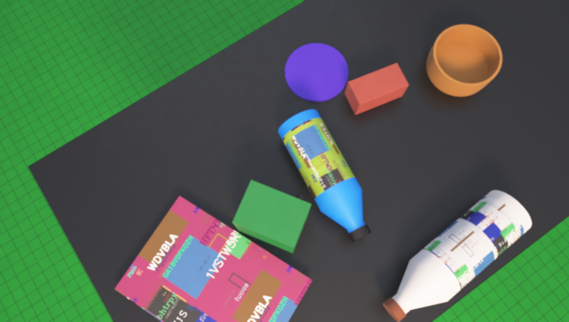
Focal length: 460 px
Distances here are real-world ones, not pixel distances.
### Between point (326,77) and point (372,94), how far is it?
8.9 cm

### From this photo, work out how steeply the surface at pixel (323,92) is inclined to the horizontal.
0°

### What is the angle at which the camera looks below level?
74°

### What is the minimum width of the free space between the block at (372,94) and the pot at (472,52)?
5.3 cm

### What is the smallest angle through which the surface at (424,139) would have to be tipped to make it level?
0°

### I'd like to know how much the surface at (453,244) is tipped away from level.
32°

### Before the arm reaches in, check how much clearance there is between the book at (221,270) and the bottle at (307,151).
7.6 cm

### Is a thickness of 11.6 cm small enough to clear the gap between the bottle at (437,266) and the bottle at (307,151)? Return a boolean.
false

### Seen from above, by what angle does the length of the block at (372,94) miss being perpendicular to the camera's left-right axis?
67°

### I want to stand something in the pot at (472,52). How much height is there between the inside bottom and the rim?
3.9 cm

